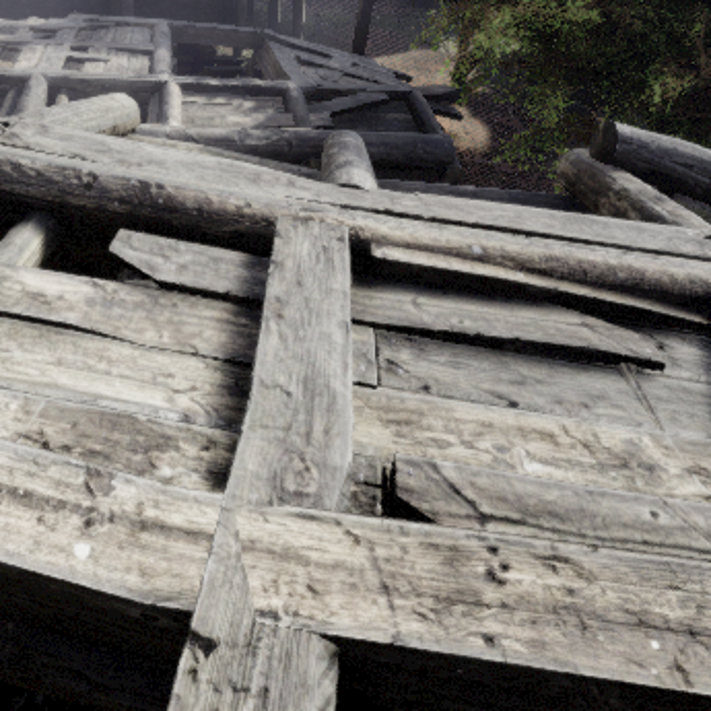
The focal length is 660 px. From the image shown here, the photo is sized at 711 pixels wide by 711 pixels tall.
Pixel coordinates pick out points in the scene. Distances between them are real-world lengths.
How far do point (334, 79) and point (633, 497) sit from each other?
1101 cm

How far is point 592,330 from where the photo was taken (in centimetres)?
341

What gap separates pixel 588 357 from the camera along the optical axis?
330cm

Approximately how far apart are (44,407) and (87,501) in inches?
22.4

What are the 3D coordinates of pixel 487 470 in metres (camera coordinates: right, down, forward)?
(0.43, 0.38, 2.46)

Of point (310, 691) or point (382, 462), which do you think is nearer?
point (310, 691)

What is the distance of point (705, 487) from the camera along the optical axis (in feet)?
9.02

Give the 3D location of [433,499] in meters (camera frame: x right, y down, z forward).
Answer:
(0.24, 0.45, 2.33)

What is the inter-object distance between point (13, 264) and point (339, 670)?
7.54 ft

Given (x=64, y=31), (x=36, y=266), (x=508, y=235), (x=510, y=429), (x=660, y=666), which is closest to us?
(x=660, y=666)

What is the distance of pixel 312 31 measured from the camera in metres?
26.8

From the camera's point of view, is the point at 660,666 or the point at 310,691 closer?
the point at 310,691

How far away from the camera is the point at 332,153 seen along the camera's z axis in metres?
5.13

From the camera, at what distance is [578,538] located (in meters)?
2.36

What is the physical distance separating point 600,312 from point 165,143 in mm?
4239

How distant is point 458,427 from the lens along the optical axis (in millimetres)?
2752

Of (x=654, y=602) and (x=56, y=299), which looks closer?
(x=654, y=602)

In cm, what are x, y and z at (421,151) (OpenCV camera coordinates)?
(100, -314, 1003)

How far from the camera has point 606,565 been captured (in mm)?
2170

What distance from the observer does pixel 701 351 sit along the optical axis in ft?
11.7

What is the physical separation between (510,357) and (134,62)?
11.0m

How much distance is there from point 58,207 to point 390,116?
8.81 m

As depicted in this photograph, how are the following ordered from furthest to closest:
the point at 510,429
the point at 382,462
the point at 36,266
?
the point at 36,266
the point at 510,429
the point at 382,462
